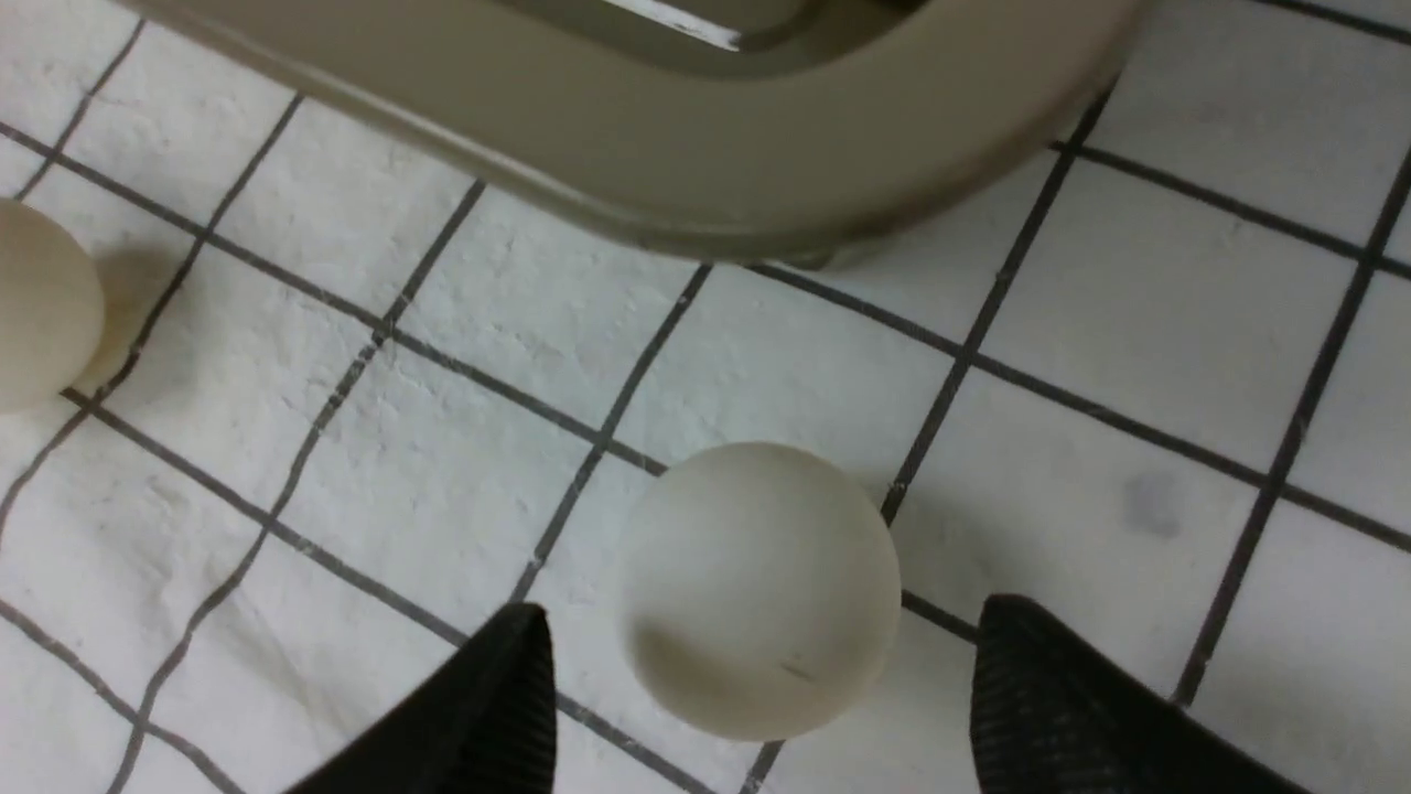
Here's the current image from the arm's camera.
What's the table tennis ball at [762, 580]'s width in centimetres? Approx. 3.7 centimetres
Say the depth of the table tennis ball at [762, 580]. In centimetres, please. Approx. 12.3 centimetres
